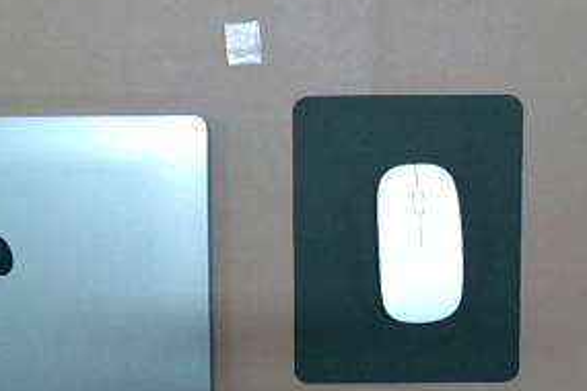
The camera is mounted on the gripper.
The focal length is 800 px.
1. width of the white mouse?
5.9 cm
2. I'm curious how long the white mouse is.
11.2 cm
